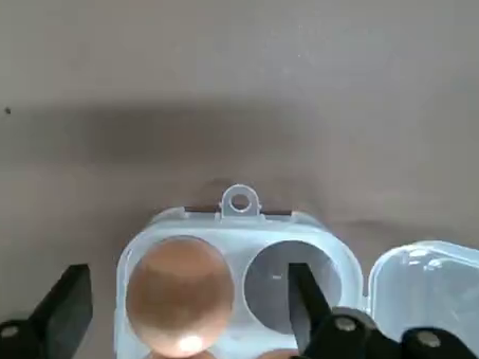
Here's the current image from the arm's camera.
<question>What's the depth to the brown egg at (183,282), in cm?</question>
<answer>15.6 cm</answer>
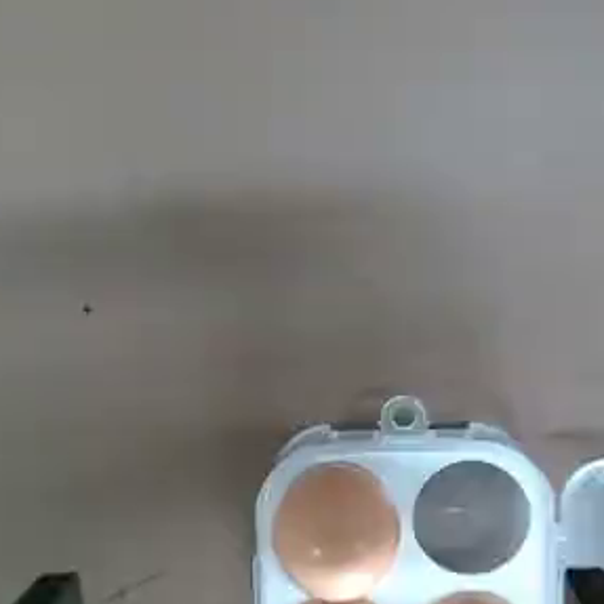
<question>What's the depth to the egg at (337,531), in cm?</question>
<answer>25.9 cm</answer>
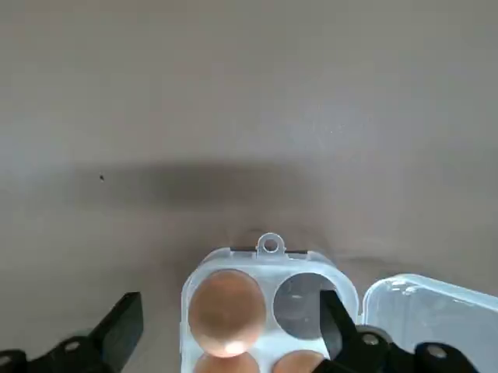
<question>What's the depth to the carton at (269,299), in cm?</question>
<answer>17.9 cm</answer>
